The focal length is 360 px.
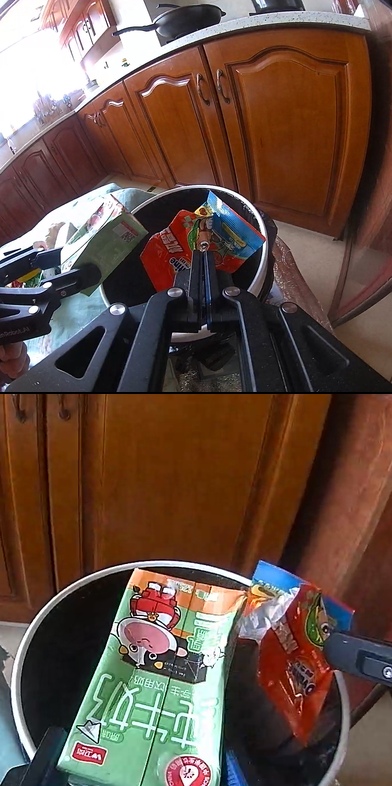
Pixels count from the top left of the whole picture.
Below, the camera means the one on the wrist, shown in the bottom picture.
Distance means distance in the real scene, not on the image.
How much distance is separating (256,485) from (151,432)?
0.202 meters

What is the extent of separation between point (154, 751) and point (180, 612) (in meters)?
0.058

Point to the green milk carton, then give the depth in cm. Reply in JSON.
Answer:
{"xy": [160, 686], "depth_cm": 11.5}

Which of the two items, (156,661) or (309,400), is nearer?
(156,661)

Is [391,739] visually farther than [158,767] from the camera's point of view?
Yes

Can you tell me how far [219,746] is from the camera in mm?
102

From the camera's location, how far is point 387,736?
88.0 centimetres

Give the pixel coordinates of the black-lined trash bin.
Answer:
[32,663]

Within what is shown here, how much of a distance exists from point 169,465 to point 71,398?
0.647 feet

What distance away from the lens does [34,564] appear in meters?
0.694

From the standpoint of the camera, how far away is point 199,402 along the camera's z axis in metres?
0.521

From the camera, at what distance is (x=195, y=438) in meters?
0.560

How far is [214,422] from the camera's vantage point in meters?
0.546

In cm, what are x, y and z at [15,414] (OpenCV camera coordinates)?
(-27.5, -29.3, 48.9)

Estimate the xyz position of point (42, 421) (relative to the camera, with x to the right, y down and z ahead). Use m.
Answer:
(-0.236, -0.281, 0.511)

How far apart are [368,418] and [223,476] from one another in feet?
0.895

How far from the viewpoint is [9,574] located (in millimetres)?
704

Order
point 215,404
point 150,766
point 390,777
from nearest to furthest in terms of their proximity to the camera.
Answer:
1. point 150,766
2. point 215,404
3. point 390,777

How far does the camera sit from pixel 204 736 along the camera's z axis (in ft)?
0.340
